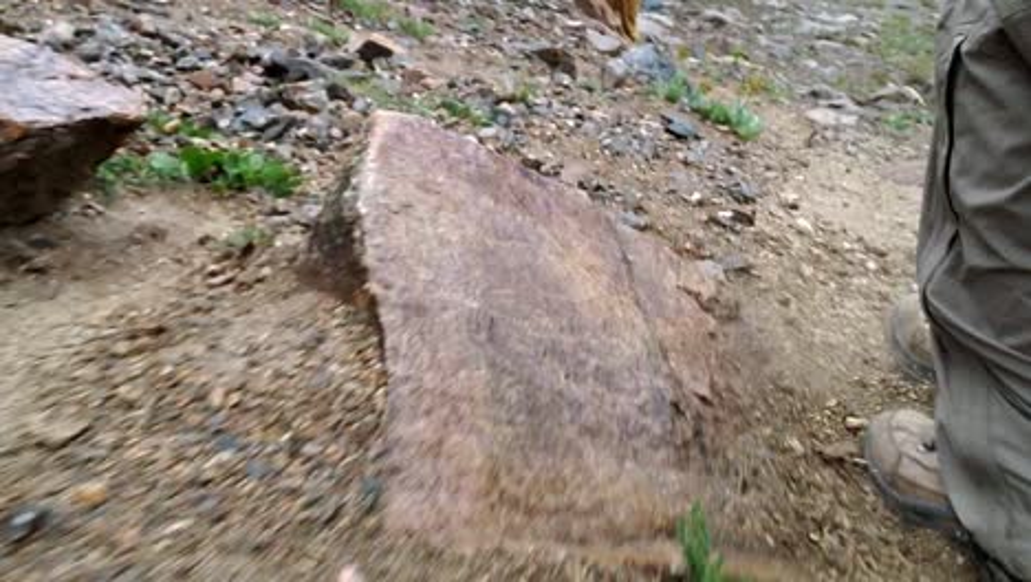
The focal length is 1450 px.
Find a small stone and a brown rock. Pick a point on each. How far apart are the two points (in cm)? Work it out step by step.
Small stone: at (56, 430), depth ≈ 138.7 cm
Brown rock: at (521, 347), depth ≈ 152.9 cm
Gap in the image plane ≈ 45.1 cm
Depth gap = 152.9 − 138.7 = 14.2 cm
Total distance = √(gap in the image plane² + depth gap²) = √(45.1² + 14.2²) = 47.3 cm
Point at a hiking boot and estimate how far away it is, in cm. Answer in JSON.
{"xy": [910, 470], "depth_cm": 165.9}
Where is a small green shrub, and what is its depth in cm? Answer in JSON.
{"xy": [203, 170], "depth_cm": 194.9}
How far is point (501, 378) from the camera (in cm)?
147.5
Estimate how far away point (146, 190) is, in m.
1.884
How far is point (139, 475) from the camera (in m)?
1.343
